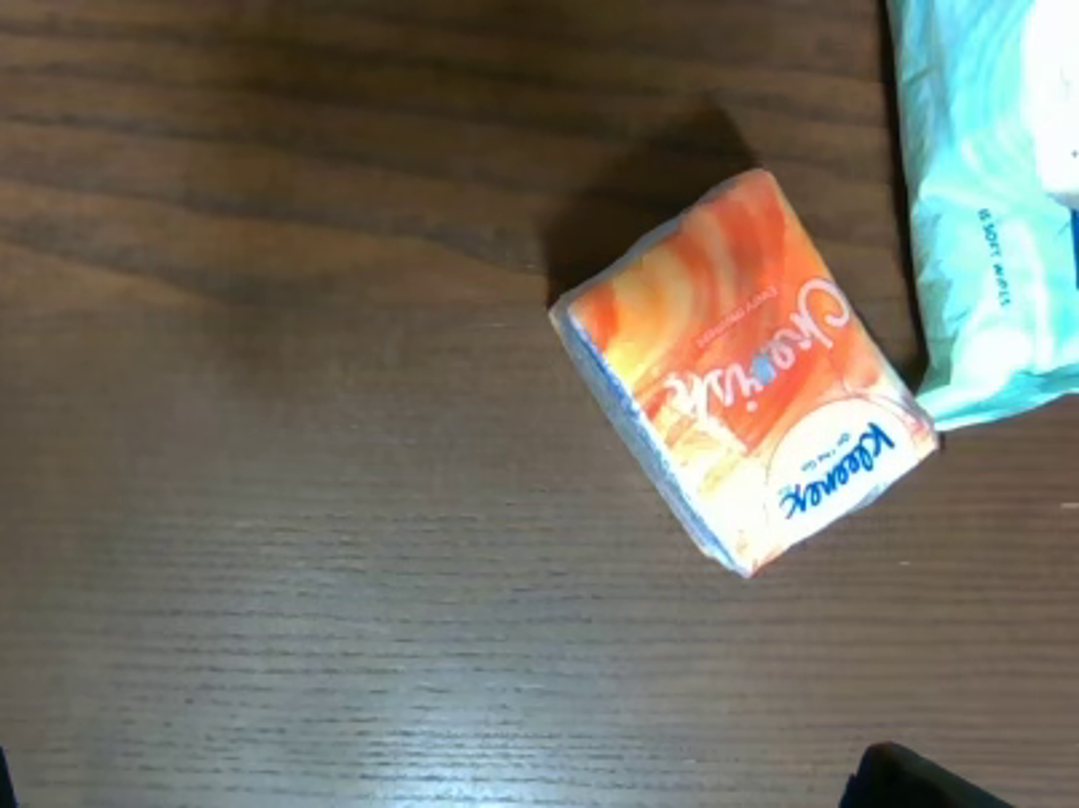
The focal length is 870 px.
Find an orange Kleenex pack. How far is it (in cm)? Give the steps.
Location: (769, 418)
Edge pixels: (650, 233), (834, 519)
Span in the image = sqrt((834 - 650)^2 + (519 - 233)^2) = 340 px
Physical span ≈ 7.3 cm
Distance = focal length * physical span / span in the image = 870 * 7.3 / 340 = 18.7 cm
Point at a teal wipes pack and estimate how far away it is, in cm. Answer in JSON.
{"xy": [1077, 298], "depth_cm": 18.0}
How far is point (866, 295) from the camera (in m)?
0.209
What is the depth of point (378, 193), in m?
0.203
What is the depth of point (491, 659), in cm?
22.0
